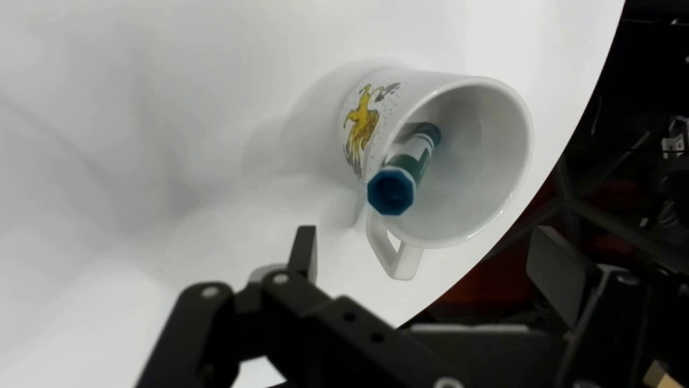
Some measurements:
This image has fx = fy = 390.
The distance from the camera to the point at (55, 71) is 0.199 m.
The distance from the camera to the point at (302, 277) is 0.118 m.
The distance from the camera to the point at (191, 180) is 0.249 m.
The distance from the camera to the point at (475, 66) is 0.291 m.
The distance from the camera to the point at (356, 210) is 0.306 m.
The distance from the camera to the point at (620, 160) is 1.552 m.
